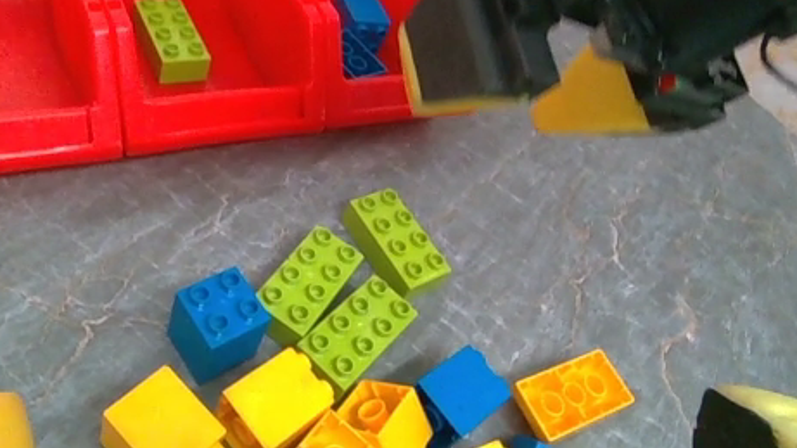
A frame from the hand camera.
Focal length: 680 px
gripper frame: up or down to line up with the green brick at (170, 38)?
down
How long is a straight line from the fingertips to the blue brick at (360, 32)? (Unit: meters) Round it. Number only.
0.42
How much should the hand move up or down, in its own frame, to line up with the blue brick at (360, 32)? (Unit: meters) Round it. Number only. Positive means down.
0.05
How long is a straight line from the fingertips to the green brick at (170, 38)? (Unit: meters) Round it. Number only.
0.38
